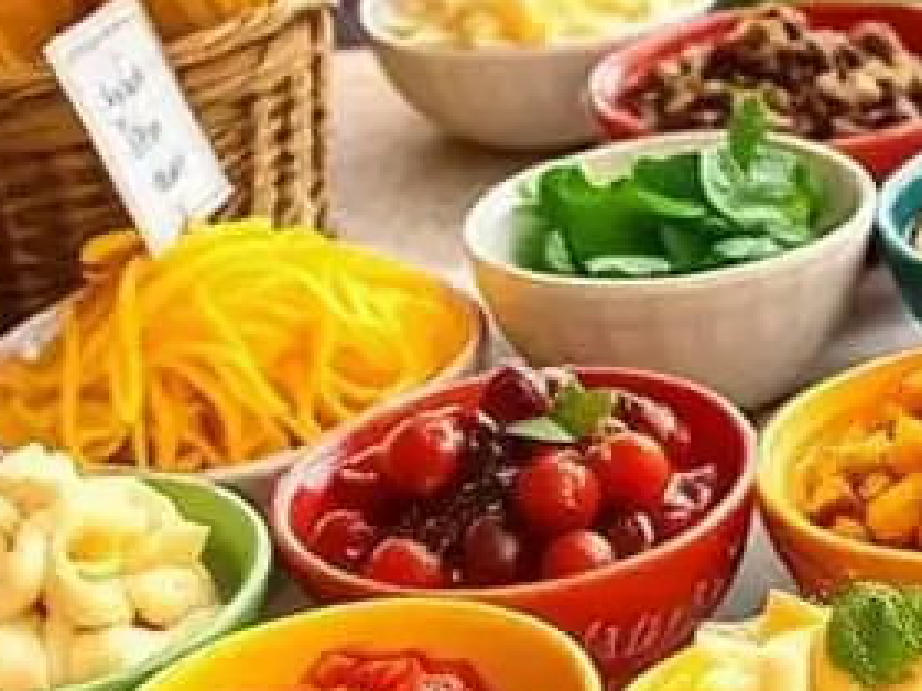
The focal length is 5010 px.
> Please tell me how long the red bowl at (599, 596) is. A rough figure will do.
15 cm
